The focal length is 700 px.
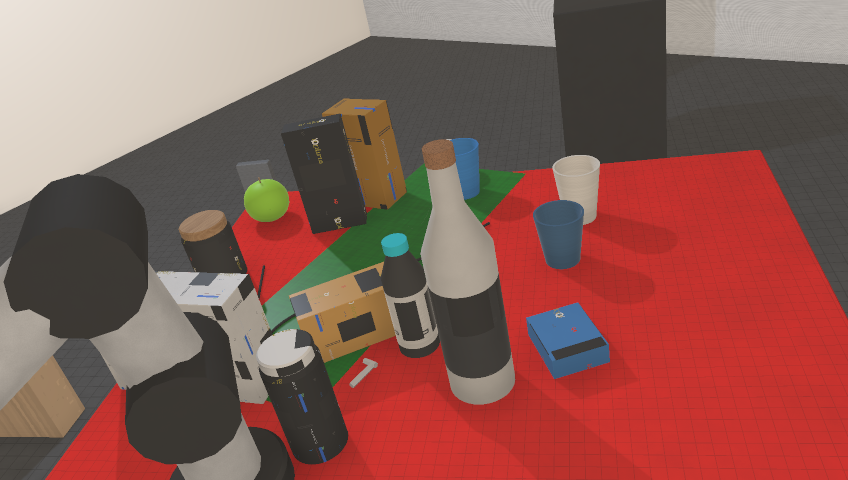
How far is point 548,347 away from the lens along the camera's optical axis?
799 mm

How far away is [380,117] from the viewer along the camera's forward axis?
3.788 ft

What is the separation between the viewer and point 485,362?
0.752 meters

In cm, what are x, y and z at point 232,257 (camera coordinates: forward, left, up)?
(107.3, 29.3, -2.7)

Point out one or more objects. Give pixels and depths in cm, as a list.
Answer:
- cup (560,237): 93.3 cm
- hex key (364,372): 85.6 cm

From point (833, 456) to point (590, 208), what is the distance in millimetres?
483

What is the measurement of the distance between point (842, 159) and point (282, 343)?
268.5cm

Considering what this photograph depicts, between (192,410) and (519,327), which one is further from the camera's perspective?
(519,327)

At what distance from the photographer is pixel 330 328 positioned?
873 mm

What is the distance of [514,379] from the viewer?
802mm

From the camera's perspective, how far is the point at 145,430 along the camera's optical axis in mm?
606

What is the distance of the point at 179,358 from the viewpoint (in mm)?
612

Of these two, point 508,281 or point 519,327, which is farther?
point 508,281

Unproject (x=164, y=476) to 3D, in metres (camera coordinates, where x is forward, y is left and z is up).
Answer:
(0.781, 0.289, -0.264)

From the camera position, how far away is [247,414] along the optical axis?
33.11 inches

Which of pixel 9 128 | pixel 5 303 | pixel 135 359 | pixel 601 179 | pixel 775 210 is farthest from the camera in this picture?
pixel 9 128

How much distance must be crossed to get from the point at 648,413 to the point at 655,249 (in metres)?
0.305

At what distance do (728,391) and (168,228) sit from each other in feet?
9.777
